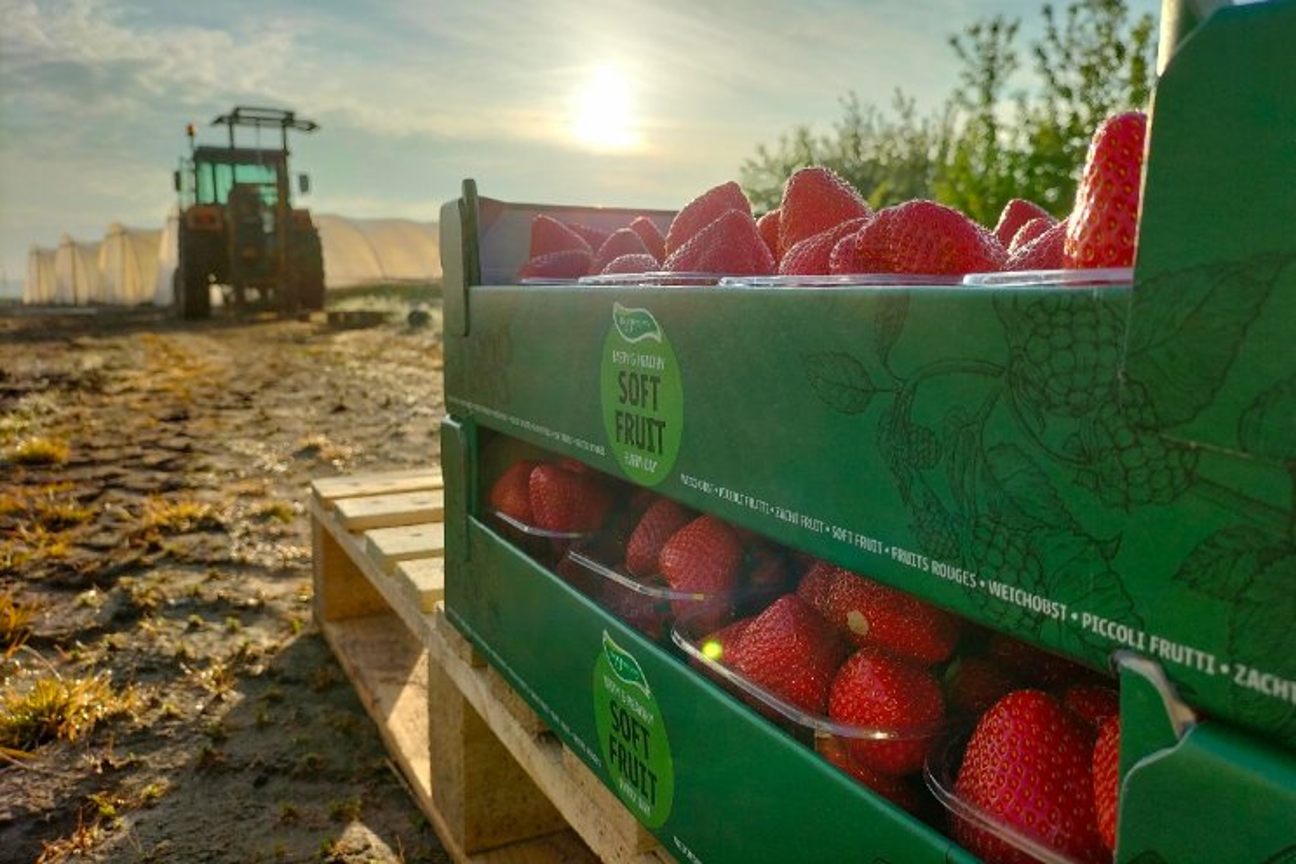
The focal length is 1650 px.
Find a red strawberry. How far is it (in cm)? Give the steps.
Location: (1108, 195)
Endpoints: (1094, 265), (1127, 112)
Size in pixels = sqrt((1127 - 1094)^2 + (265 - 112)^2) = 157 px
Real size ≈ 4.3 cm
Depth = focal length * real size / size in pixels = 1650 * 4.3 / 157 = 45.2 cm
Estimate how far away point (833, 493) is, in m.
0.488
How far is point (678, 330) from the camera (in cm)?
57.8
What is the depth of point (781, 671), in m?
0.571
